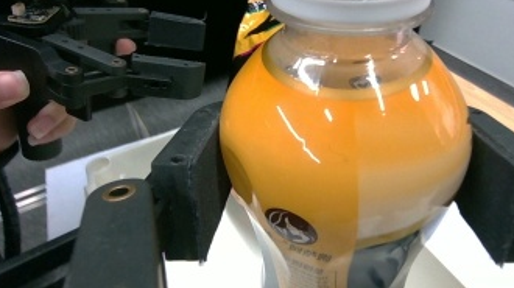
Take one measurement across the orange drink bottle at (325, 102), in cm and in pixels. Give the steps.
Physical size ≈ 5.6 cm
Opposite edges: (223, 102), (464, 102)
Size in pixels = 464 - 223 = 241 px
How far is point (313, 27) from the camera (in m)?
0.06
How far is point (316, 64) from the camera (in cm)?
6.7
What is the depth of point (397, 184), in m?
0.06
